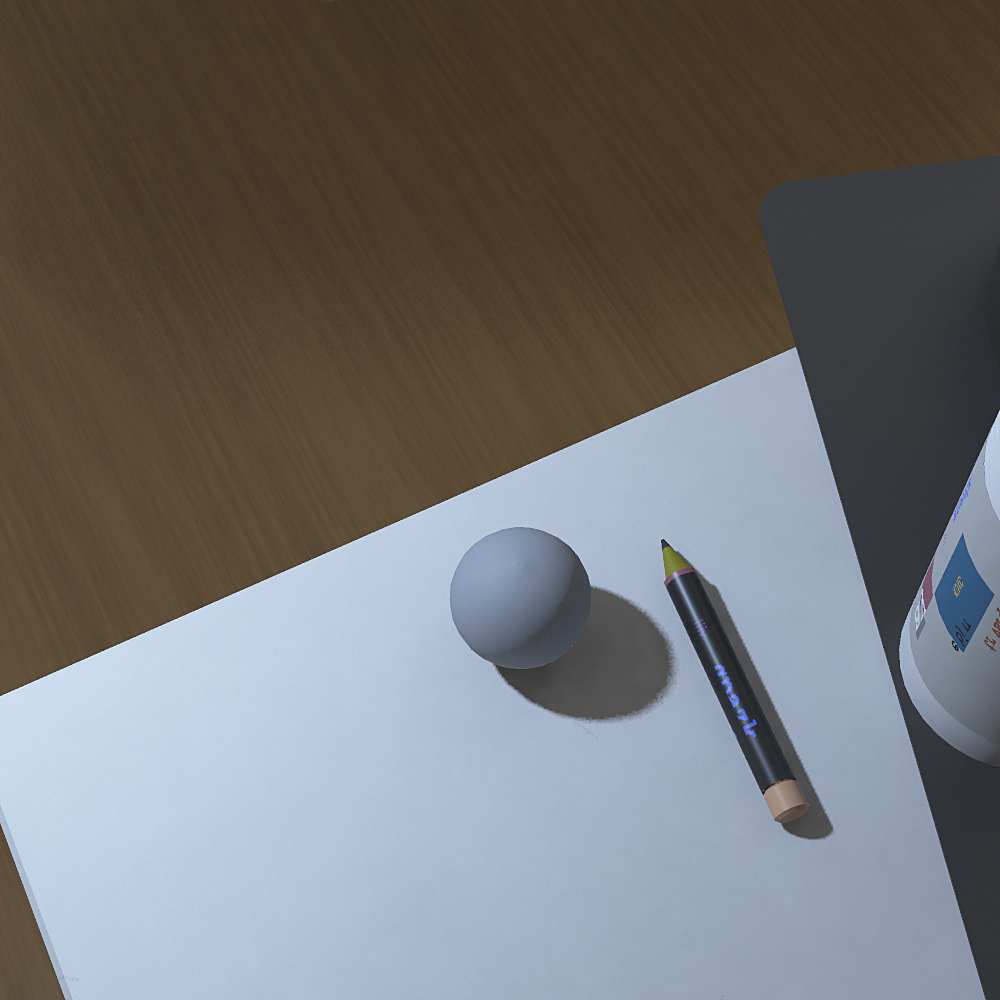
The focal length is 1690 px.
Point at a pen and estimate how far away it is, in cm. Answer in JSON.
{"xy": [733, 689], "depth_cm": 47.0}
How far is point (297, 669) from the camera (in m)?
0.486
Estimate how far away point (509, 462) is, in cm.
139.4
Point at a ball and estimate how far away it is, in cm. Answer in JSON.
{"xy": [520, 598], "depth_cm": 45.4}
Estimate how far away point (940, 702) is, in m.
0.460
